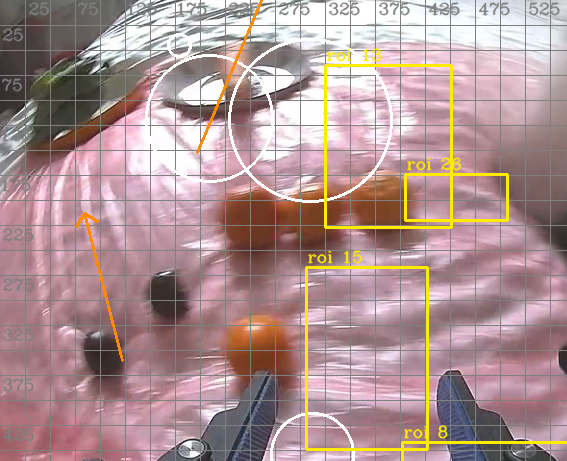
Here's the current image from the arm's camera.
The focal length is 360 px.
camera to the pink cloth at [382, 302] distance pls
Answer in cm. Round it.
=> Approximately 20 cm
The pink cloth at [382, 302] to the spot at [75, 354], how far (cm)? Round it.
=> Approximately 20 cm
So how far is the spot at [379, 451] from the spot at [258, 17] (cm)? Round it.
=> Approximately 70 cm
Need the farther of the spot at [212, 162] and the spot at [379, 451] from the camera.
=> The spot at [212, 162]
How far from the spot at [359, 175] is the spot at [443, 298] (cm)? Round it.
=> Approximately 12 cm
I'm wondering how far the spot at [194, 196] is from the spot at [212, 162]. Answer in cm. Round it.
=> Approximately 4 cm
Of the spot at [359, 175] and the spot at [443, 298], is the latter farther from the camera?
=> No
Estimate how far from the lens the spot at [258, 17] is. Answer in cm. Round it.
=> Approximately 61 cm
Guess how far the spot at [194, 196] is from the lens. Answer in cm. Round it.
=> Approximately 28 cm
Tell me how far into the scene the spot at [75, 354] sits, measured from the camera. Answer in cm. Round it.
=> Approximately 20 cm
